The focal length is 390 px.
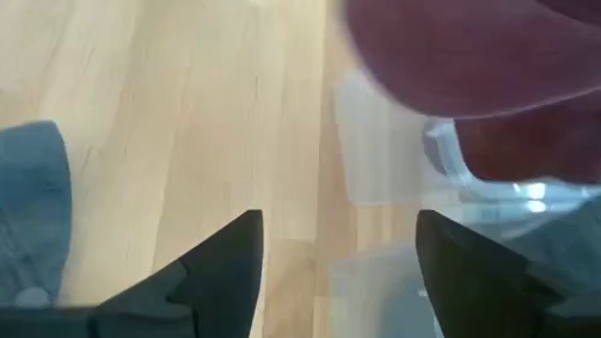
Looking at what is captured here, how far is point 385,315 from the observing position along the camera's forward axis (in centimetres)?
38.1

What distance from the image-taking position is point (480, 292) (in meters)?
0.07

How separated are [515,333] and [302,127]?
0.34 metres

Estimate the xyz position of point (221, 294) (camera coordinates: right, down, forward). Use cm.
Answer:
(-1.4, 2.2, 6.7)

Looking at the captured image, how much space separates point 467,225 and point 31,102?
0.32 metres

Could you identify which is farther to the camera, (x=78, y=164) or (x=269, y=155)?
(x=269, y=155)

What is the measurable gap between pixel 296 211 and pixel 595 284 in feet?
0.77

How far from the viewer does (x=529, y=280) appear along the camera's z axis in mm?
66

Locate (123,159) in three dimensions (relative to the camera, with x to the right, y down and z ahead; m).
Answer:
(-0.136, -0.007, 0.301)

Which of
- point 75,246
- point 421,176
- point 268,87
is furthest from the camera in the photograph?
point 421,176

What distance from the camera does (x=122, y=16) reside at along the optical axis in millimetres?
334

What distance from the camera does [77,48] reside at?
12.13 inches

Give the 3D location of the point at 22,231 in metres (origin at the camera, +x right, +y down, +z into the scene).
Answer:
(-0.172, 0.038, 0.242)

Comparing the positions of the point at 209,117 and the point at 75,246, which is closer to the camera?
the point at 75,246

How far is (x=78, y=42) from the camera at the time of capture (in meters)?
0.31

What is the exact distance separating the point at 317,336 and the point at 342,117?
224 mm

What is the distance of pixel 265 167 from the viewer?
36.2 cm

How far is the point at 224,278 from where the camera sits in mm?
69

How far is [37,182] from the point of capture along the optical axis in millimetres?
243

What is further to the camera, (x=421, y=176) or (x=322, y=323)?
(x=421, y=176)

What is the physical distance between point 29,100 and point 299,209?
0.23 m

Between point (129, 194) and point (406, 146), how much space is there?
1.028 ft

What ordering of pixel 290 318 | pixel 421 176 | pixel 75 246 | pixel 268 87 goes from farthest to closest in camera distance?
1. pixel 421 176
2. pixel 268 87
3. pixel 290 318
4. pixel 75 246
